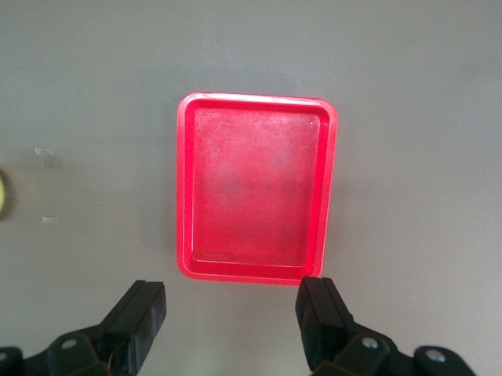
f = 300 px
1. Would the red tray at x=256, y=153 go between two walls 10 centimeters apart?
nope
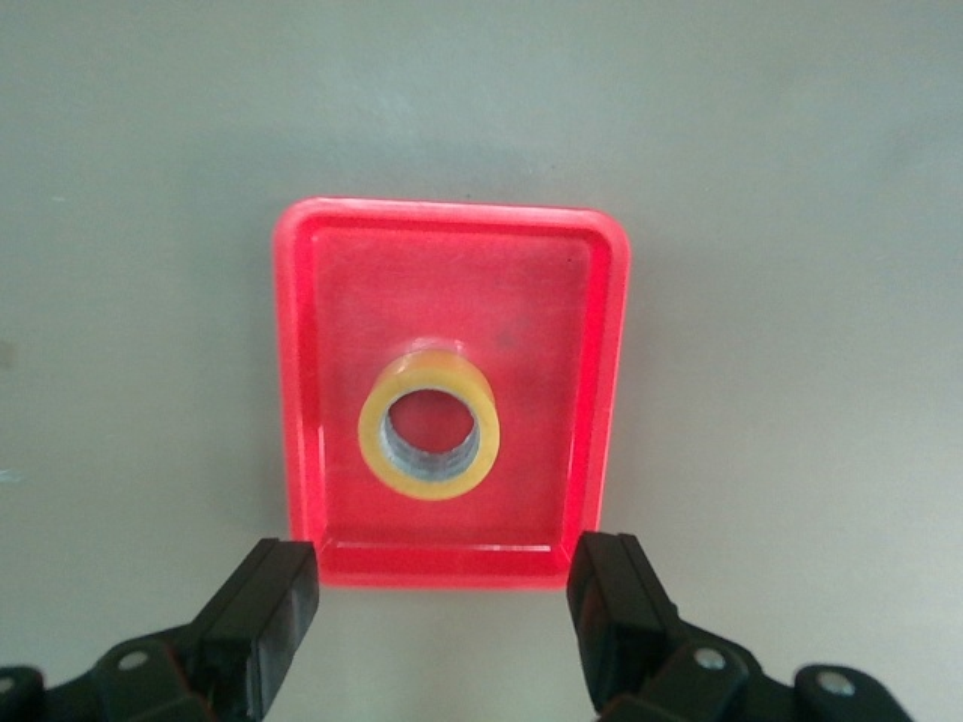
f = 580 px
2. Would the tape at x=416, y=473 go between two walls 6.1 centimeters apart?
nope
